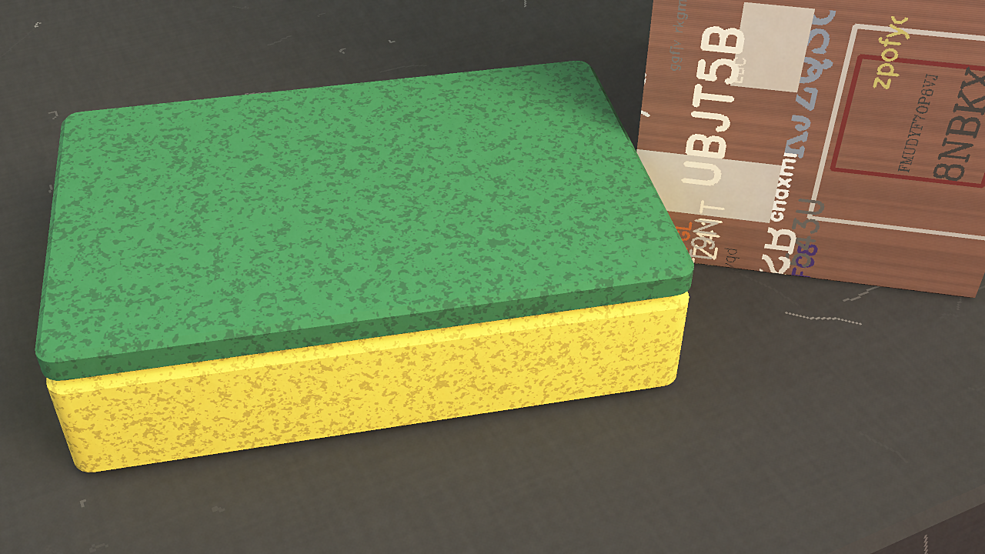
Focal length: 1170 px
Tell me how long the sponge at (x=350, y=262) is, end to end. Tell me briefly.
I'd put the sponge at (x=350, y=262) at 10.4 cm.

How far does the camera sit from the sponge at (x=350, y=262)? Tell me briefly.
Close to 19.1 cm.

